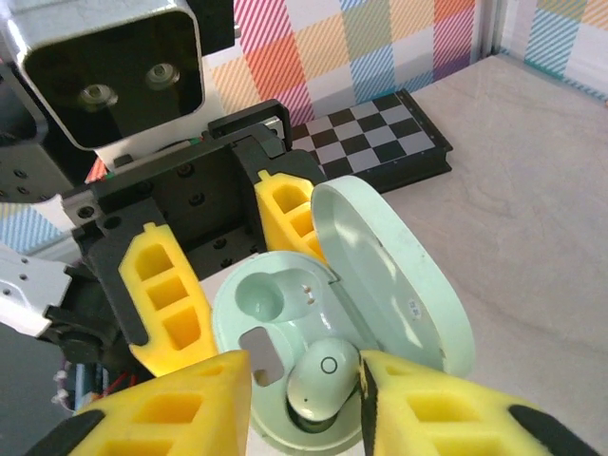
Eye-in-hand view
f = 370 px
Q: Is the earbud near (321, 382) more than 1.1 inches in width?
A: no
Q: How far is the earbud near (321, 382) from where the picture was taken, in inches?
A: about 3.6 inches
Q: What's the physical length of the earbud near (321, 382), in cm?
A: about 2.2 centimetres
